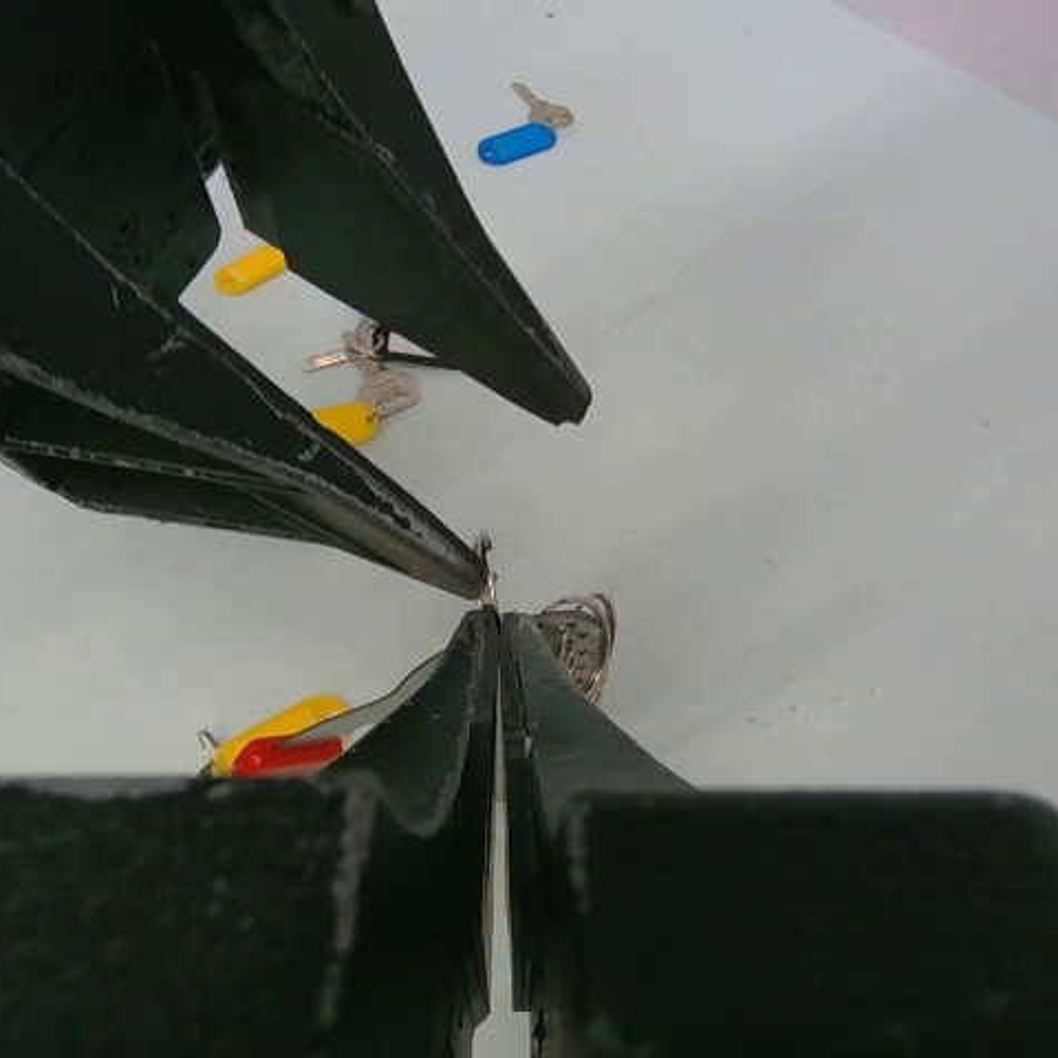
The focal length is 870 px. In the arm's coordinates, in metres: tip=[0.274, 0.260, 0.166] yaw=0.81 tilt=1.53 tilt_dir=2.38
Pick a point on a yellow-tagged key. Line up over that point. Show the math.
Yellow-tagged key: at (355, 419)
Spot straight below the gripper: (502, 876)
Error right in the image: about -0.063 m
Error up in the image: about 0.184 m
Image right, in the arm's axes = (cos(yaw), sin(yaw)) = (cos(0.81), sin(0.81)) = (0.689, 0.724)
Image up, in the arm's axes = (-sin(yaw), cos(yaw)) = (-0.724, 0.689)
Move = error right * image right + error up * image up = -0.063 * (0.689, 0.724) + 0.184 * (-0.724, 0.689) = (-0.177, 0.081) m
New position = tip + move = (0.274, 0.260) + (-0.177, 0.081) = (0.097, 0.341) m
Distance to move = sqrt((-0.177)^2 + 0.081^2) = 0.195 m
Lined up before moving (within 0.02 m)? 0.195 >= 0.02, so no
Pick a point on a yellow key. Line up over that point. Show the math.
Yellow key: at (239, 276)
Spot straight below the gripper: (502, 876)
Error right in the image: about -0.131 m
Error up in the image: about 0.278 m
Image right, in the arm's axes = (cos(yaw), sin(yaw)) = (cos(0.81), sin(0.81)) = (0.689, 0.724)
Image up, in the arm's axes = (-sin(yaw), cos(yaw)) = (-0.724, 0.689)
Move = error right * image right + error up * image up = -0.131 * (0.689, 0.724) + 0.278 * (-0.724, 0.689) = (-0.292, 0.097) m
New position = tip + move = (0.274, 0.260) + (-0.292, 0.097) = (-0.018, 0.357) m
Distance to move = sqrt((-0.292)^2 + 0.097^2) = 0.308 m
Lined up before moving (within 0.02 m)? 0.308 >= 0.02, so no
